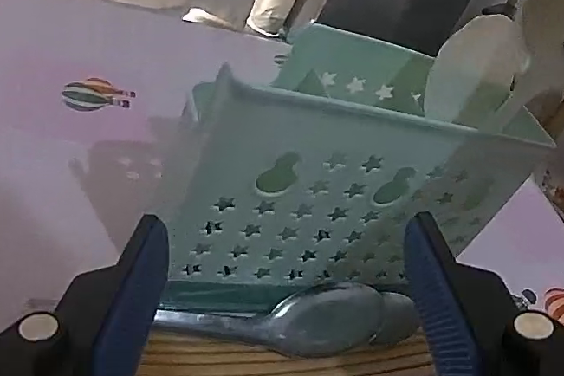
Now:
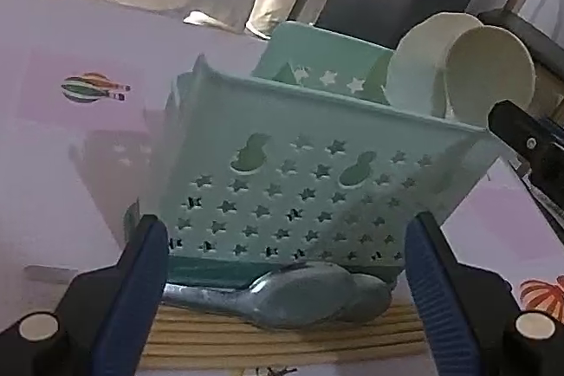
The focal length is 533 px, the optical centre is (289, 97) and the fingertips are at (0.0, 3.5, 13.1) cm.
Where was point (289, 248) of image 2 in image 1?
[315, 269]
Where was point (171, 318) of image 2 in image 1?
[188, 349]
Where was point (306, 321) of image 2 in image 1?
[333, 346]
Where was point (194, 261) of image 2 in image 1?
[212, 286]
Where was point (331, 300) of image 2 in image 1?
[359, 322]
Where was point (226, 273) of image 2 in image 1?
[247, 297]
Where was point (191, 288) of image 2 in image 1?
[210, 316]
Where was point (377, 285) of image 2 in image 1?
[406, 304]
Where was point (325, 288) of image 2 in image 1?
[353, 310]
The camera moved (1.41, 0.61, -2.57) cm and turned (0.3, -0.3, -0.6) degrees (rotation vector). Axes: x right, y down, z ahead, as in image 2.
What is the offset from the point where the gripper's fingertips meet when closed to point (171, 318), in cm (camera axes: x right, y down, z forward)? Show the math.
Match in image 1: (188, 349)
Lens distortion: too large to triangulate
Estimated depth: about 26.6 cm
Right of the camera: about -6.4 cm
Down from the camera: about 12.0 cm
From the fingertips = (right, down, depth) - fingertips = (-6.4, 12.0, 26.6) - (0.0, 3.5, 13.1) = (-6.4, 8.5, 13.5) cm
Between the fingers? no
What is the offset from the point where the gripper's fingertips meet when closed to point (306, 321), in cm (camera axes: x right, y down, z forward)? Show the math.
Match in image 1: (333, 346)
Lens distortion: too large to triangulate
Estimated depth: about 29.0 cm
Right of the camera: about 1.0 cm
Down from the camera: about 13.0 cm
From the fingertips = (right, down, depth) - fingertips = (1.0, 13.0, 29.0) - (0.0, 3.5, 13.1) = (1.0, 9.5, 15.9) cm
Between the fingers? no
